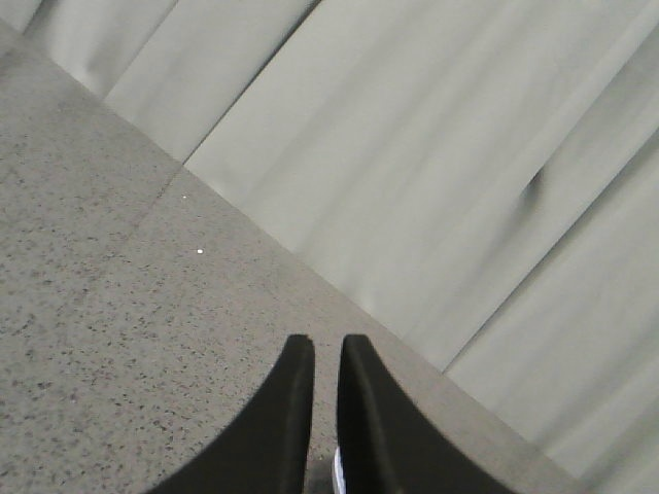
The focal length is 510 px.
- is the surface at (422, 362) behind the surface at (16, 215) depth-wise
Format: JSON
- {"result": true}
- depth of the surface at (342, 234)
Measure in inches. Format: JSON
- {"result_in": 25.4}
- If I'm looking through this camera, how far away is the surface at (554, 210) (inches)? Format: JSON
- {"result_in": 24.8}
- Distance of the surface at (361, 63) from the lens (inches)? Format: JSON
- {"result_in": 23.4}
- Is the surface at (248, 378) farther from the camera than the surface at (109, 342), or is it the other way around? Format: JSON
- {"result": "surface at (248, 378)"}
